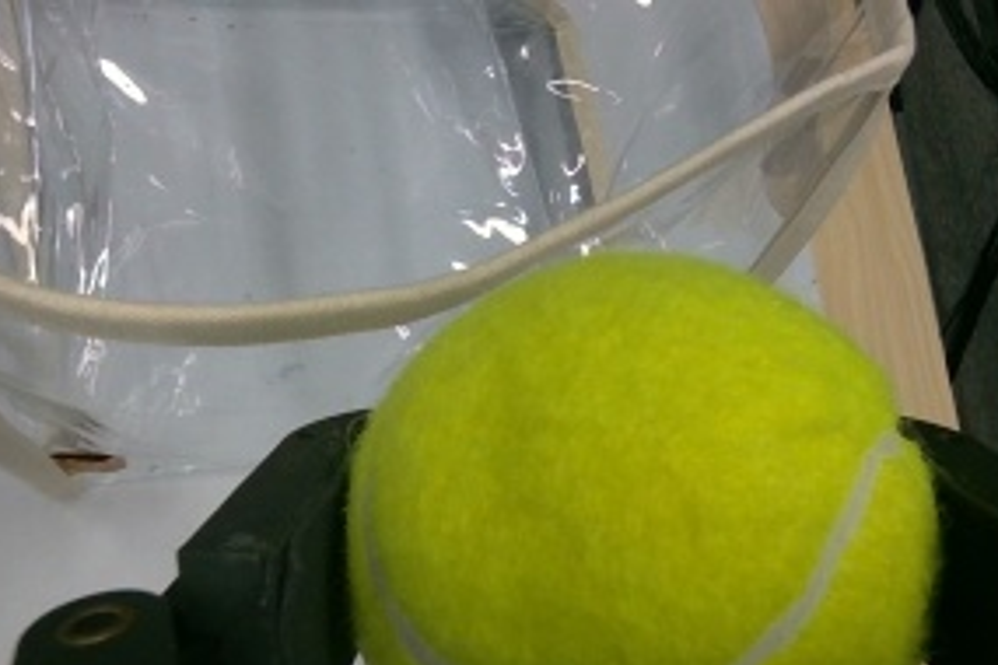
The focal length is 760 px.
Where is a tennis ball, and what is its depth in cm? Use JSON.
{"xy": [646, 516], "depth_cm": 6.6}
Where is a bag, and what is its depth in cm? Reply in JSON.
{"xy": [169, 201], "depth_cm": 31.4}
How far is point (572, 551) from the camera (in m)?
0.066
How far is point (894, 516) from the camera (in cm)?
7.2
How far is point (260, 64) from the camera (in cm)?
33.4
